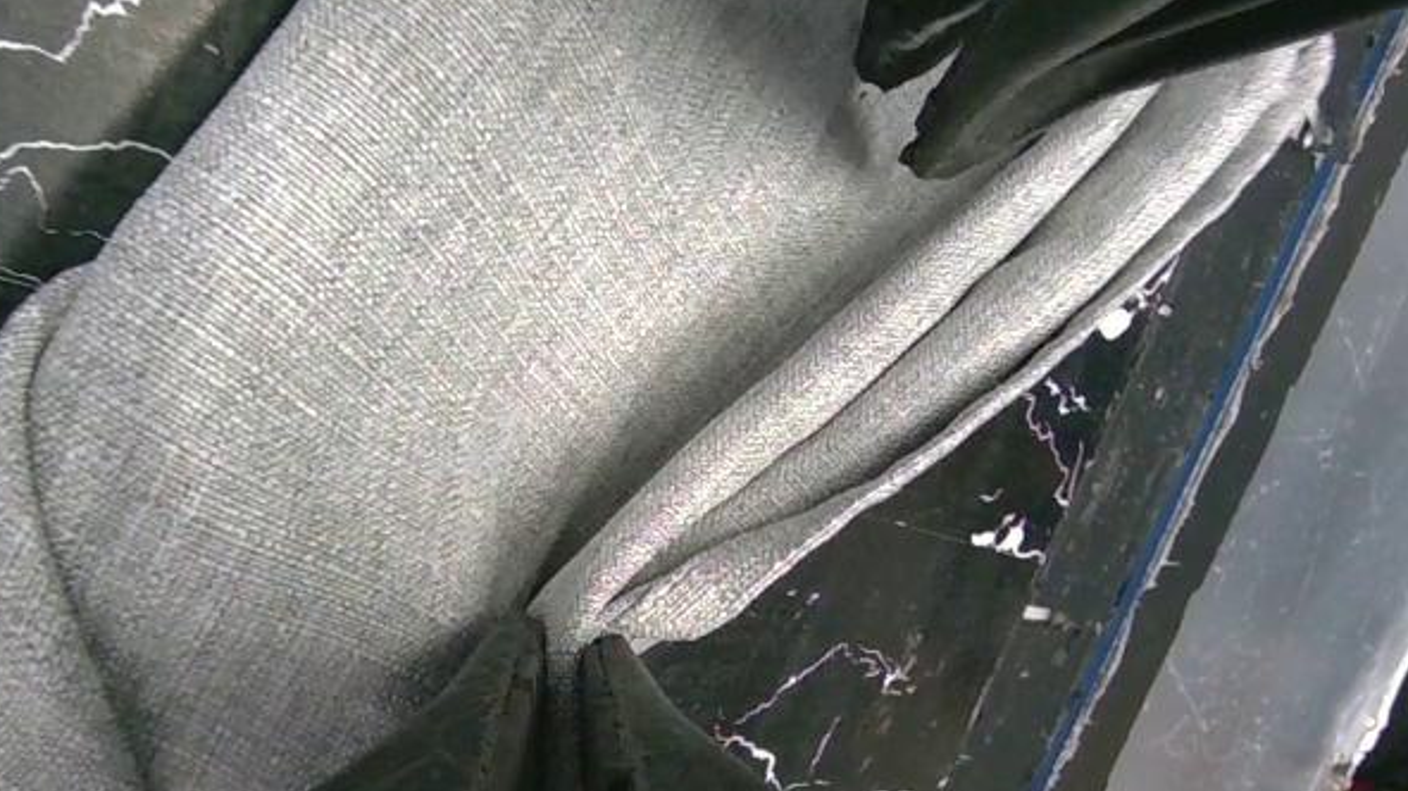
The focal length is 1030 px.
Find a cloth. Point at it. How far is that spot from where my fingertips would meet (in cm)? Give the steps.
Where the fingertips would meet: pixel (557, 637), depth ≈ 14.9 cm
Cloth: pixel (532, 313), depth ≈ 15.0 cm
Forward = object depth − fingertip depth = 15.0 − 14.9 = 0.1 cm
Right of the fingertips ≈ -0.4 cm
Down from the fingertips ≈ -4.7 cm
Total distance = √(forward² + right² + down²) = √(0.1² + (-0.4)² + (-4.7)²) = 4.7 cm
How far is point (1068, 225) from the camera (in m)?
0.177
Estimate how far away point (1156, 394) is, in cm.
31.0
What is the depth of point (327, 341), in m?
0.130
